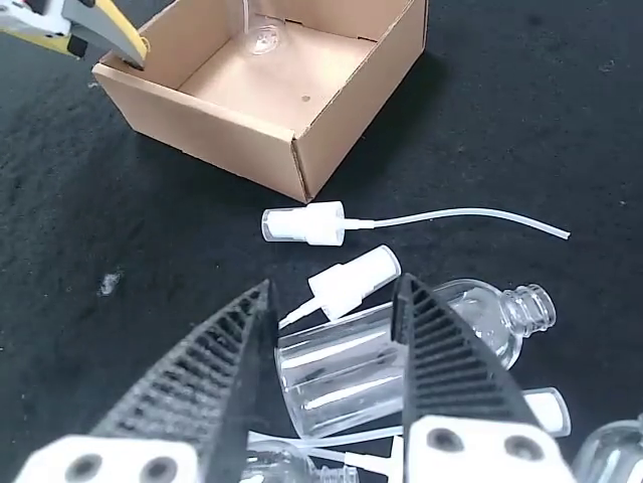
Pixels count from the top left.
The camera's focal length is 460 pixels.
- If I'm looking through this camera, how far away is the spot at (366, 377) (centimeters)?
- Looks like 18.6 centimeters.
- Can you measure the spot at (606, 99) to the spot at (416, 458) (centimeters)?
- 27.5 centimeters or so.
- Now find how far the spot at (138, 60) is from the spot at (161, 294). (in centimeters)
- Roughly 14.7 centimeters in a straight line.
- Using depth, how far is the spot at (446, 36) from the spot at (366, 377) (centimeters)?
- Straight line: 25.4 centimeters.
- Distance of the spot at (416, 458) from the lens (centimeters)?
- 7.4 centimeters.
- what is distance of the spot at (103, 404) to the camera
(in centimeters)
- Somewhere near 21.9 centimeters.
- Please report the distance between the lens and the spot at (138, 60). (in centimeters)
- Approximately 28.3 centimeters.
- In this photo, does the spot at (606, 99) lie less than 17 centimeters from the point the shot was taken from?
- No.
